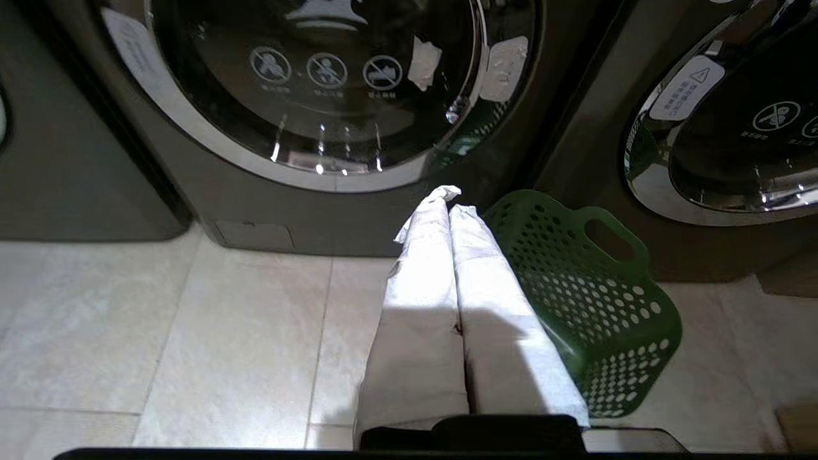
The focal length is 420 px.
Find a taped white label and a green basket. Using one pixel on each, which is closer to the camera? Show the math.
Taped white label: pixel (694, 80), depth ≈ 53.1 cm
Green basket: pixel (606, 312), depth ≈ 83.2 cm
Comparison: 53.1 < 83.2
Answer: taped white label
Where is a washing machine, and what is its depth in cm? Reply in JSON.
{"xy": [682, 149], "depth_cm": 64.2}
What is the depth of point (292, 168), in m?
0.727
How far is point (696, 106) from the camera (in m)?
0.564
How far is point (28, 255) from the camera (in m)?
0.958
